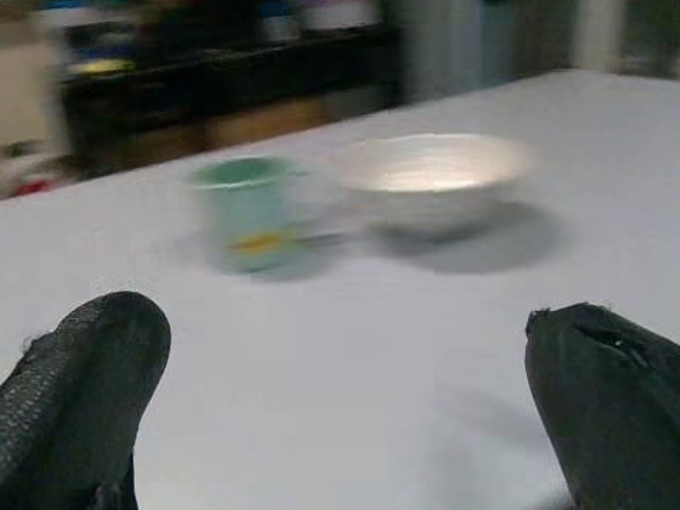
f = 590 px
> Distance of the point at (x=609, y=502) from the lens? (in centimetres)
7.9 centimetres
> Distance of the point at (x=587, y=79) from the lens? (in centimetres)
100.1 centimetres
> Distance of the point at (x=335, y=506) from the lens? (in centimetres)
26.2 centimetres
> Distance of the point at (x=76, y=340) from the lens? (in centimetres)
7.4 centimetres
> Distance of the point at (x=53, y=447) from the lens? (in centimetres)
6.0 centimetres
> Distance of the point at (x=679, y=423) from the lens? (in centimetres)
6.7 centimetres
